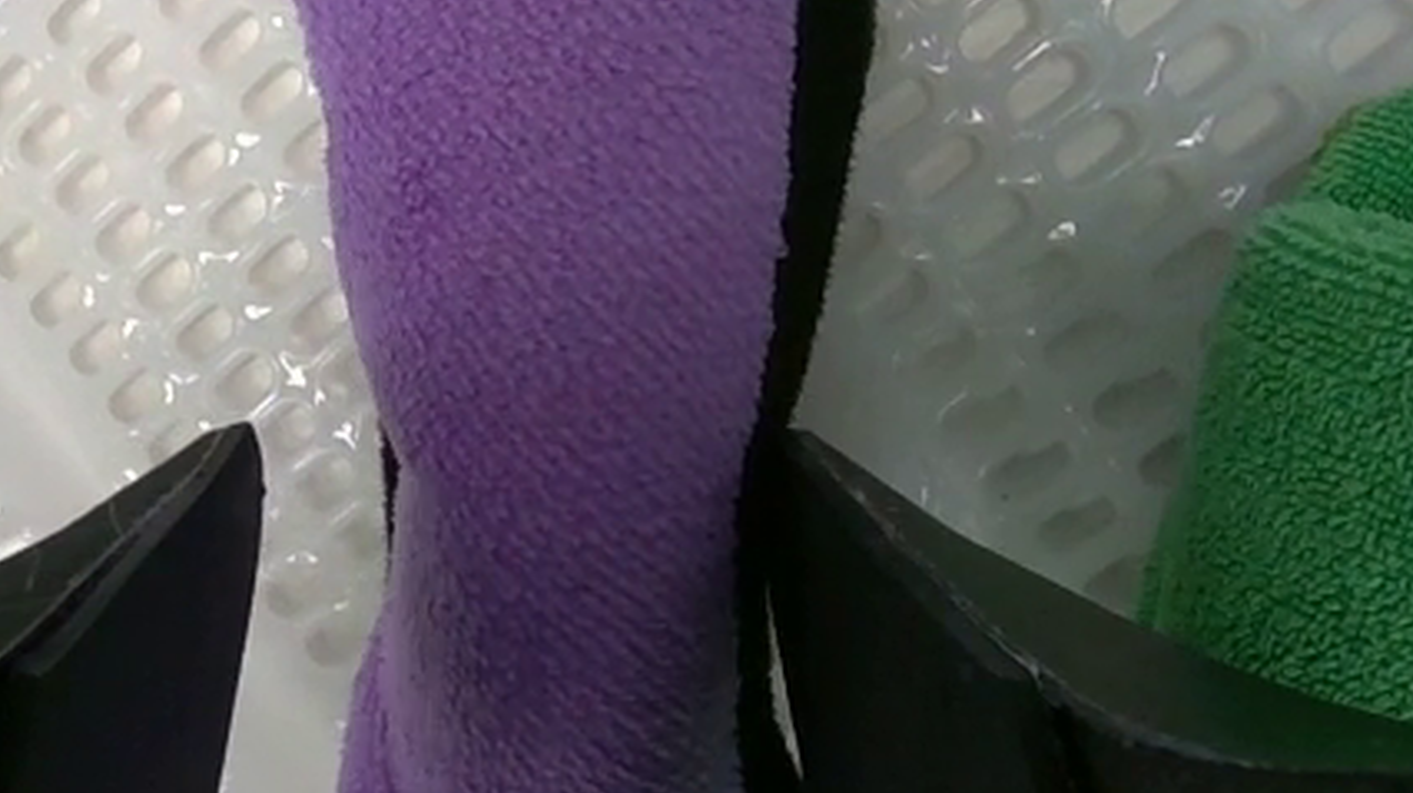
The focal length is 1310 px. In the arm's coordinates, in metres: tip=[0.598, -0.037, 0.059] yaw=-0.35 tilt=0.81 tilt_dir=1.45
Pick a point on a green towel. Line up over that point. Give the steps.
Green towel: pixel (1361, 529)
Going straight down, the gripper lands at: (508, 459)
Gap right in the image ≈ 0.079 m
Gap up in the image ≈ 0.003 m
Image right, in the arm's axes = (cos(yaw), sin(yaw)) = (cos(-0.35), sin(-0.35)) = (0.939, -0.343)
Image up, in the arm's axes = (-sin(yaw), cos(yaw)) = (0.343, 0.939)
Move = gap right × image right + gap up × image up = 0.079 × (0.939, -0.343) + 0.003 × (0.343, 0.939) = (0.075, -0.024) m
Goal = tip + move = (0.598, -0.037) + (0.075, -0.024) = (0.673, -0.061) m
Distance to move = √(0.075² + (-0.024)²) = 0.079 m
Lined up before moving (within 0.02 m)? 0.079 ≥ 0.02, so no
